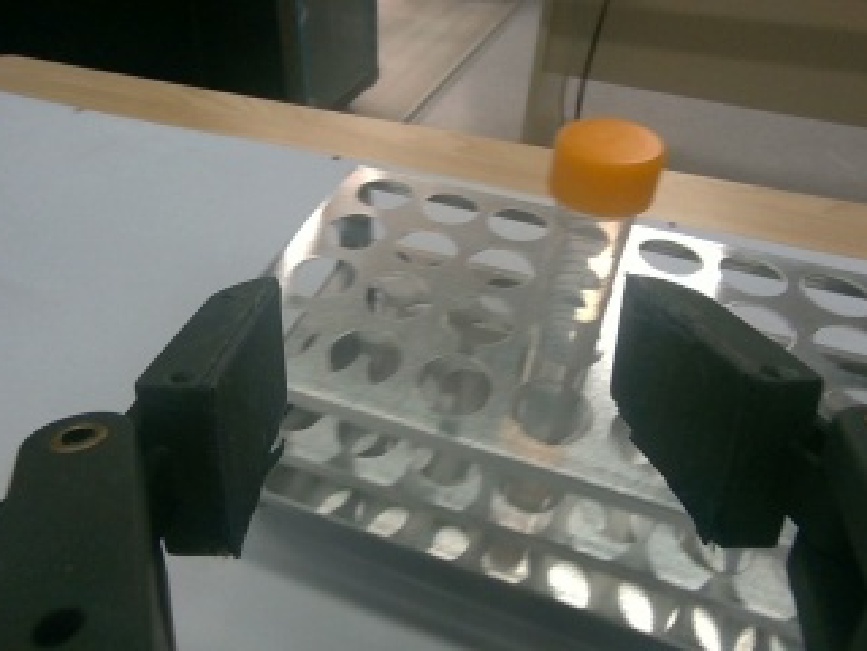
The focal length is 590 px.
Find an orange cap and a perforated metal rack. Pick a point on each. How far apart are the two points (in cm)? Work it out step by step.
Orange cap: pixel (605, 150), depth ≈ 10.9 cm
Perforated metal rack: pixel (461, 454), depth ≈ 12.0 cm
Difference in the image plane ≈ 6.4 cm
Depth difference = 12.0 - 10.9 = 1.1 cm
Straight-line distance = sqrt(difference in the image plane^2 + depth difference^2) = sqrt(6.4^2 + 1.1^2) = 6.5 cm
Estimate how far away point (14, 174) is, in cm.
34.8
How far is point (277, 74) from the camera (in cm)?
141.3
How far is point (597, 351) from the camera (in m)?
0.145
